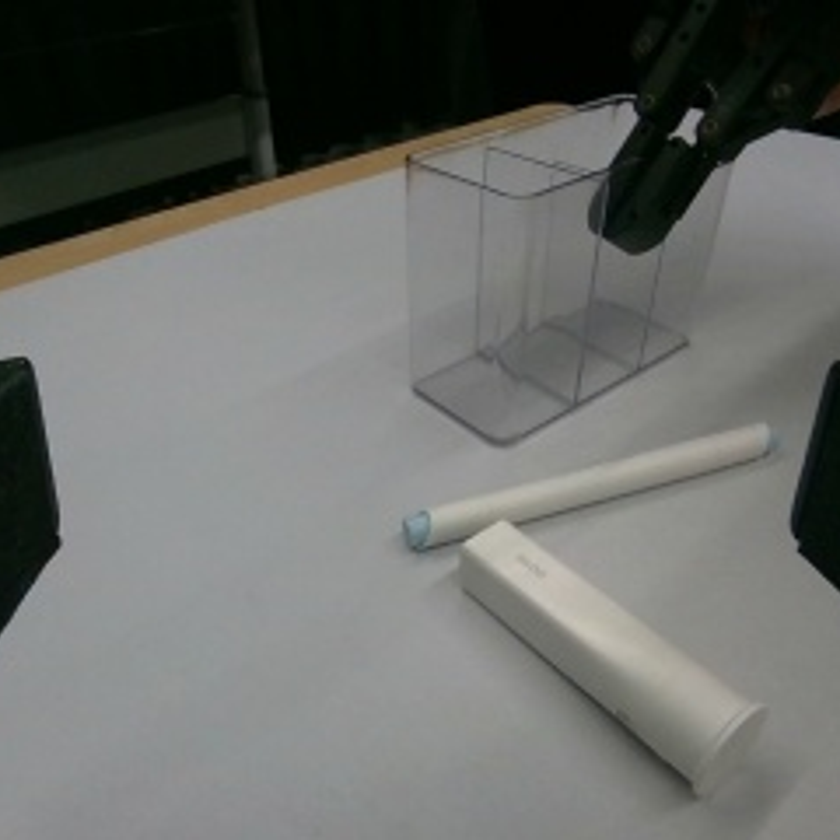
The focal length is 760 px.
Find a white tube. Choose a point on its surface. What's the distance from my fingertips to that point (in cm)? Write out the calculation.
Where the fingertips would meet: at (435, 433), depth ≈ 11.2 cm
White tube: at (684, 712), depth ≈ 18.3 cm
Ahead = object depth - fingertip depth = 18.3 - 11.2 = 7.1 cm
Right of the fingertips ≈ 6.7 cm
Down from the fingertips ≈ 6.9 cm
Straight-line distance = √(ahead² + right² + down²) = √(7.1² + 6.7² + 6.9²) = 12.0 cm
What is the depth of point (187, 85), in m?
2.123
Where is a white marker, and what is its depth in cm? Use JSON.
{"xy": [446, 523], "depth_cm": 25.7}
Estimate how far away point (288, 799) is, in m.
0.193
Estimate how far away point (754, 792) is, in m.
0.188
